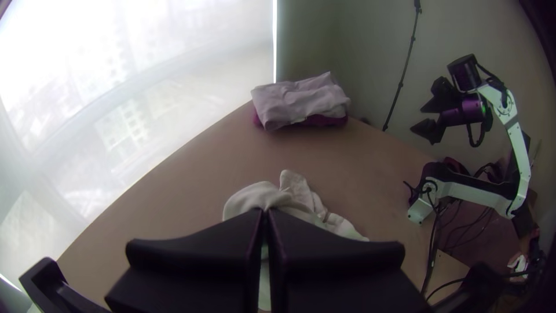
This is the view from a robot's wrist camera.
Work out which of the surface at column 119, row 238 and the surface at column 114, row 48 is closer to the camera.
surface at column 119, row 238

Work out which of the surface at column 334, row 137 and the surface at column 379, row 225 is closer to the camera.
surface at column 379, row 225

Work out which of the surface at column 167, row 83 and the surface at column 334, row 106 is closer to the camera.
surface at column 334, row 106

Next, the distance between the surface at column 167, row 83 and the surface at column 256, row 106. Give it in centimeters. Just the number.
36

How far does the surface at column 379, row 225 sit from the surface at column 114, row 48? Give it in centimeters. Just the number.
90

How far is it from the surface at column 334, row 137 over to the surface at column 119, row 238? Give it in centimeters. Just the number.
67

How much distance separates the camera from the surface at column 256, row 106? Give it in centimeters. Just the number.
62

